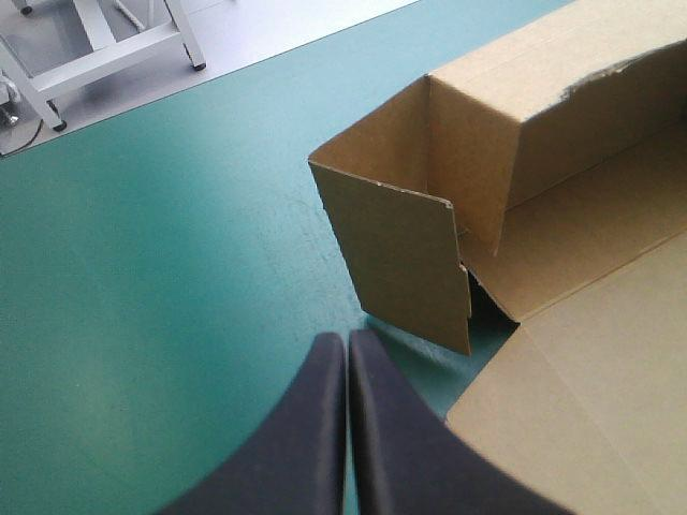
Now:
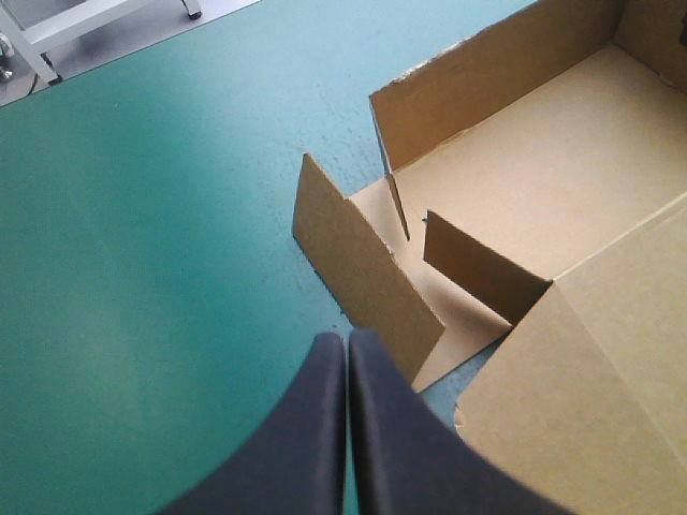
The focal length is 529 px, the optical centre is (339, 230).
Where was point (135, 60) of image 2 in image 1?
[142, 113]
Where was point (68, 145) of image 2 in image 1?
[72, 193]
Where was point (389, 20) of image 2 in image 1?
[386, 81]
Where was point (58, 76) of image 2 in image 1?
[63, 122]
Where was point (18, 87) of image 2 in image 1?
[23, 132]
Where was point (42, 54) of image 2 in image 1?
[48, 101]
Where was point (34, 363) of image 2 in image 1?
[27, 412]
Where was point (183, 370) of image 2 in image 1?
[176, 423]
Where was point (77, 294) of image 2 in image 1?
[74, 342]
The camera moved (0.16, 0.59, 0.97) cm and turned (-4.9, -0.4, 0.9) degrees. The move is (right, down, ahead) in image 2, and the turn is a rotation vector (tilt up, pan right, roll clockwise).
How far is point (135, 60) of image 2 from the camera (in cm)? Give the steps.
In image 1: (142, 113)
Lens distortion: small
With the camera's turn undone = (142, 113) rotated by (4.9, 0.4, -0.9) degrees = (140, 68)
Shift in y = 68 - 60 = 8 px, too small to triangulate
Estimated depth ≈ 63.6 cm
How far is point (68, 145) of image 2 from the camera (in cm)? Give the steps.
In image 1: (72, 193)
Lens distortion: small
With the camera's turn undone = (72, 193) rotated by (4.9, 0.4, -0.9) degrees = (73, 152)
Shift in y = 152 - 145 = 7 px, too small to triangulate
Estimated depth ≈ 58.0 cm
